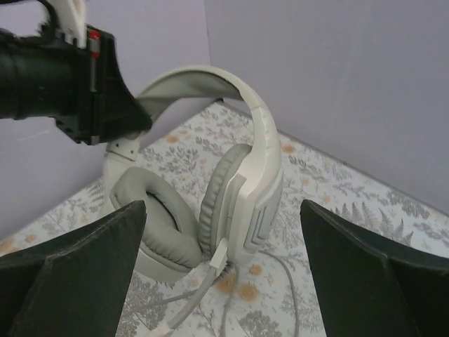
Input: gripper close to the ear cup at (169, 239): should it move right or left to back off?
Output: right
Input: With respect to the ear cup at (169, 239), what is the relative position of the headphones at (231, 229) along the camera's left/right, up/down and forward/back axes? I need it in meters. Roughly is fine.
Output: right by 0.05; up by 0.01; back by 0.00
